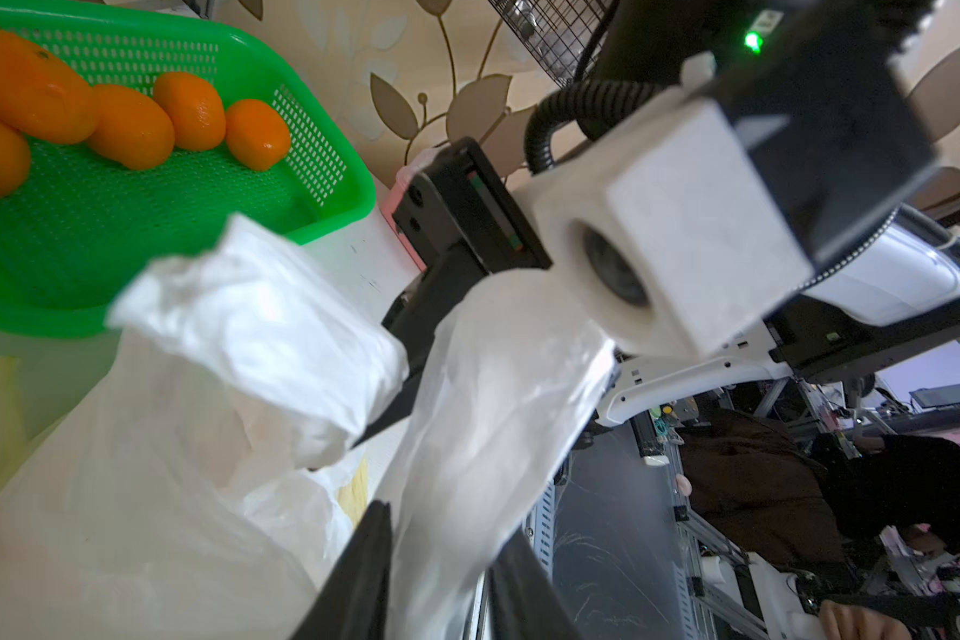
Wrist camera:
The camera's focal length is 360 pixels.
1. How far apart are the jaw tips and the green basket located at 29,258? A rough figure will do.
0.41 m
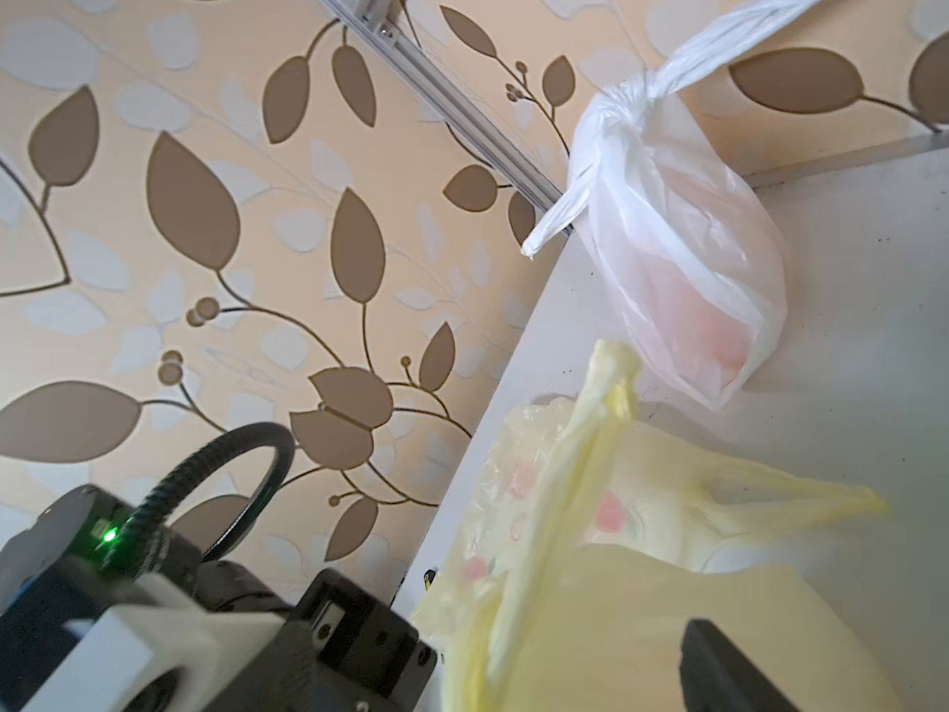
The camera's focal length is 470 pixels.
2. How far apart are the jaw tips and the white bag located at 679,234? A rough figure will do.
0.35 m
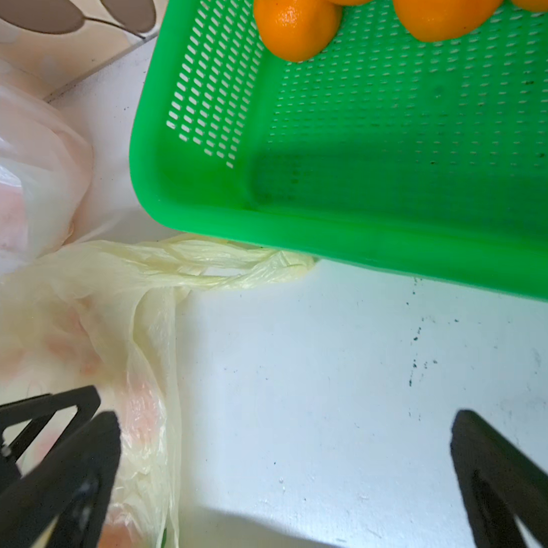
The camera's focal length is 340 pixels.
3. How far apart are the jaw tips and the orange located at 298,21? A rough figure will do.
0.27 m
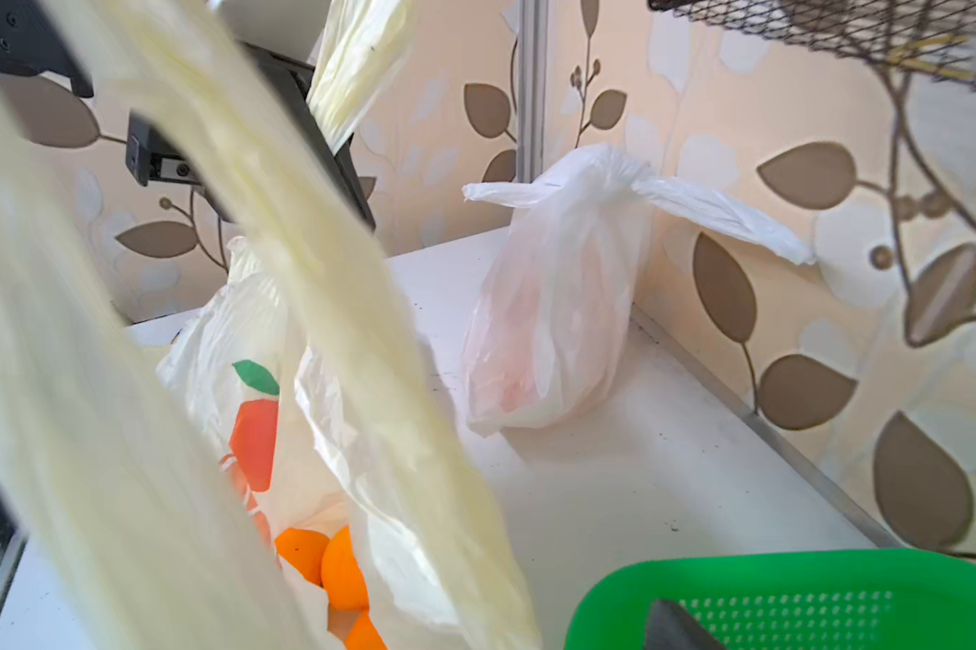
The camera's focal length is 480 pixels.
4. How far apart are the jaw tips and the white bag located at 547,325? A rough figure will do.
0.35 m
